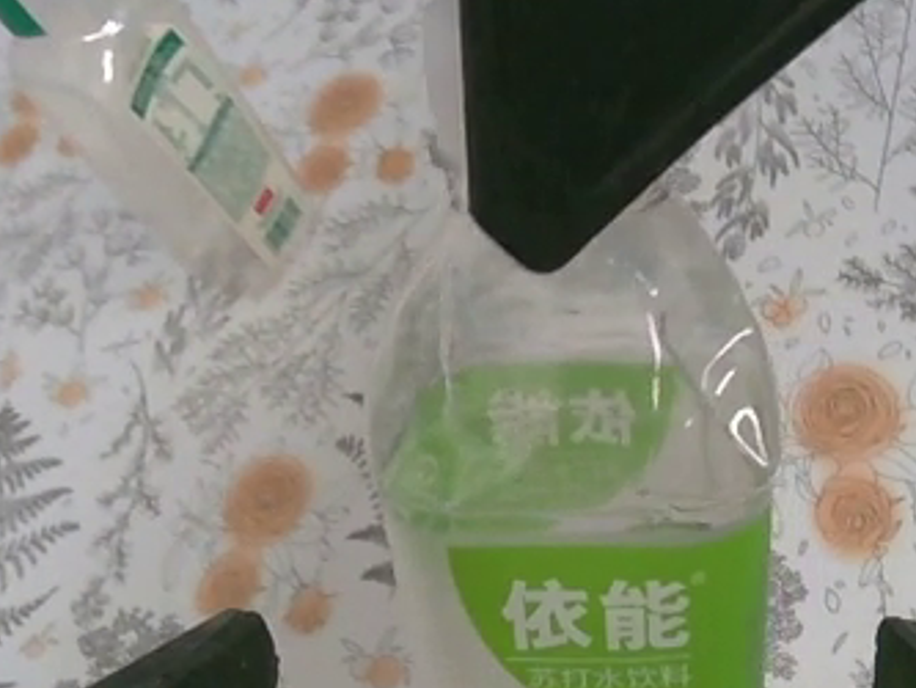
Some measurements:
Does a push to the right in the image carry the short green-labelled bottle near (584, 637) toward or away from the slim colourless bottle near (133, 59)?
1. toward
2. away from
Answer: 2. away from
Should the operator aim the camera further right or left to push the slim colourless bottle near (133, 59) out of the frame sooner?
1. right
2. left
Answer: 1. right
